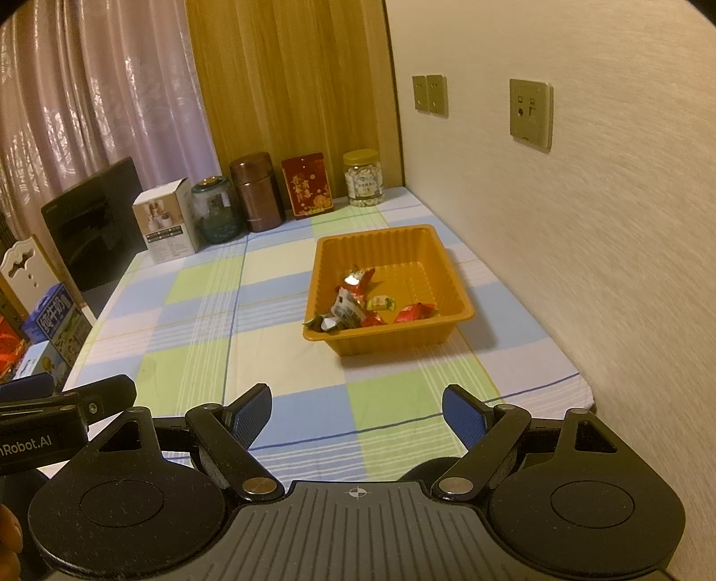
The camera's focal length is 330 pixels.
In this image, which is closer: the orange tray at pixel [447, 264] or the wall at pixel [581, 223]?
The wall.
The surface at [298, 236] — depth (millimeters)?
Approximately 770 mm.
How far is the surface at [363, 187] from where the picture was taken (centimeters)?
Approximately 81.2 cm.
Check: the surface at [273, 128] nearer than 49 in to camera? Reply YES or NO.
YES.
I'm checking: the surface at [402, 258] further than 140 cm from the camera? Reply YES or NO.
NO.
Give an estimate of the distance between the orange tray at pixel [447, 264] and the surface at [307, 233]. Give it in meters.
Approximately 0.405 m.
